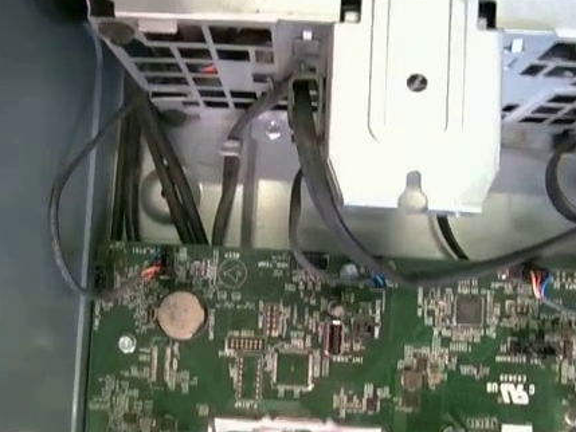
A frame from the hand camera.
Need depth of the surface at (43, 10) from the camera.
18.2 cm
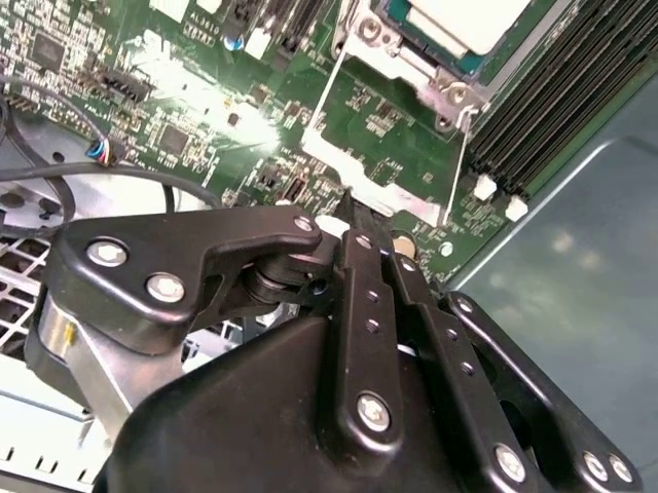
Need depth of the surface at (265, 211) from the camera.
11.2 cm
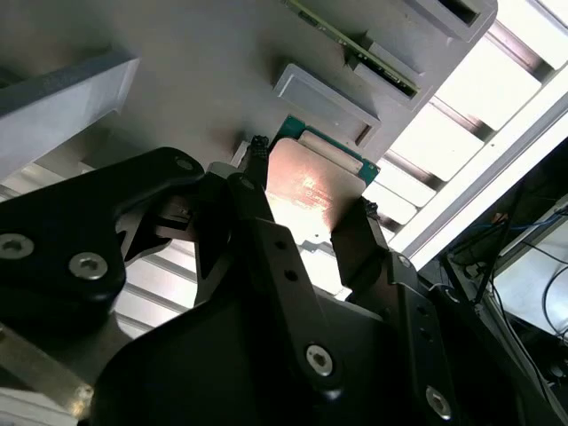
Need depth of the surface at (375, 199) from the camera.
23.1 cm
